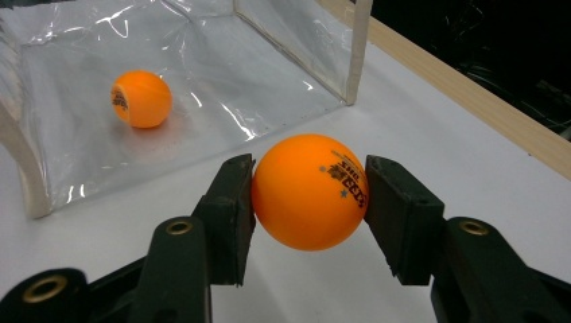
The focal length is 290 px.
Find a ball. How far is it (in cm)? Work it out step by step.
Pixel: (142, 97)
Edges: (111, 98), (171, 98)
Apparent size = 171 − 111 = 60 px
Actual size ≈ 4.0 cm
Distance = focal length × actual size / apparent size = 290 × 4.0 / 60 = 19.3 cm
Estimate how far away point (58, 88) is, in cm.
23.7
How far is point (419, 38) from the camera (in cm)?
136.7
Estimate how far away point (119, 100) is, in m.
0.20
